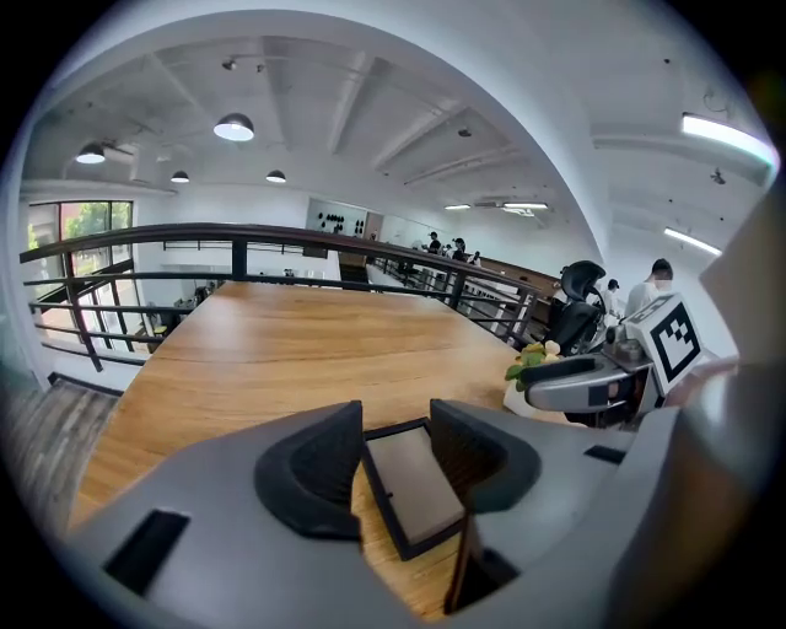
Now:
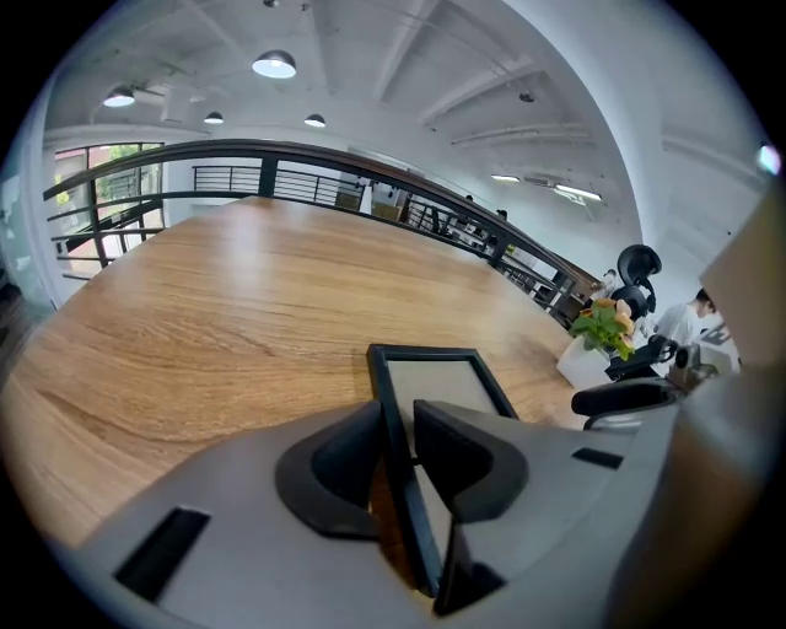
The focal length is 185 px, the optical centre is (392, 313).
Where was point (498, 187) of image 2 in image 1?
[452, 216]
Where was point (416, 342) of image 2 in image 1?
[384, 419]
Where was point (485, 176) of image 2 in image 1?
[439, 208]
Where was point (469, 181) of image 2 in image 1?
[425, 215]
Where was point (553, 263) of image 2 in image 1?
[511, 283]
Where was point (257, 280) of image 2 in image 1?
[266, 394]
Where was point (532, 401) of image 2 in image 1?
hidden
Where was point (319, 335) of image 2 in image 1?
hidden
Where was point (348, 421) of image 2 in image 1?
on the gripper
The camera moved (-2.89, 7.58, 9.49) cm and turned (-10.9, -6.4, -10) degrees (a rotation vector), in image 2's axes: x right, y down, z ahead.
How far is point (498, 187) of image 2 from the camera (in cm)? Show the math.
Same point in image 1: (452, 216)
Lens distortion: too large to triangulate
Estimated depth ~ 471.9 cm
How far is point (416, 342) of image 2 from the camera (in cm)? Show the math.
Same point in image 1: (384, 419)
Lens distortion: too large to triangulate
Estimated depth ~ 17.9 cm
